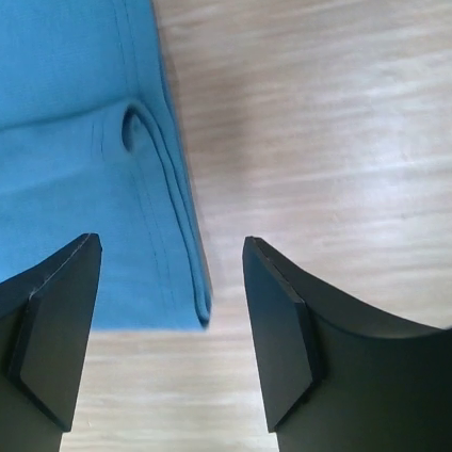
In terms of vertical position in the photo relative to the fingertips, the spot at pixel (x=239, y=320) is further down.
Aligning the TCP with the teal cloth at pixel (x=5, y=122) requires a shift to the left.
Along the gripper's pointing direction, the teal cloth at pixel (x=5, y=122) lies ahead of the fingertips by 78 mm.
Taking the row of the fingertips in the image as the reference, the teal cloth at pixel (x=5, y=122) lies above it.
